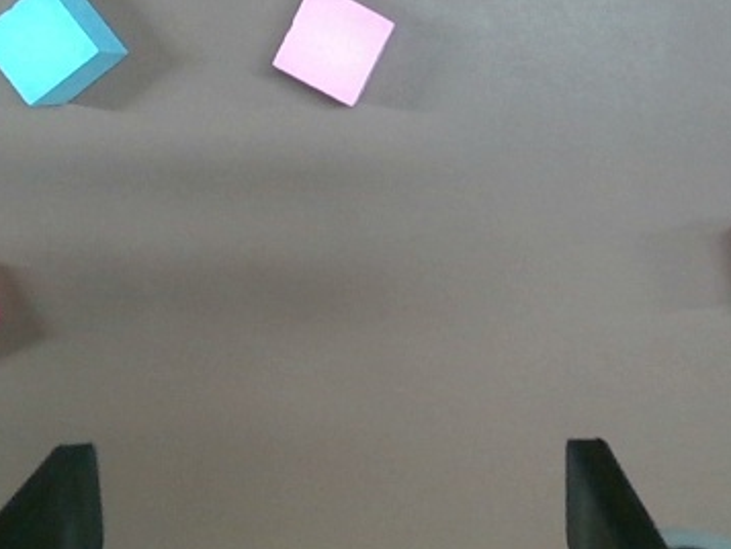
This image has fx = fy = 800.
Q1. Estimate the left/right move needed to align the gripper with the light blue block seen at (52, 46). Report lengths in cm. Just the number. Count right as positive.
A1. -20.5

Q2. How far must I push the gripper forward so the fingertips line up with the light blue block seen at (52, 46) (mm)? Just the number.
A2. 368

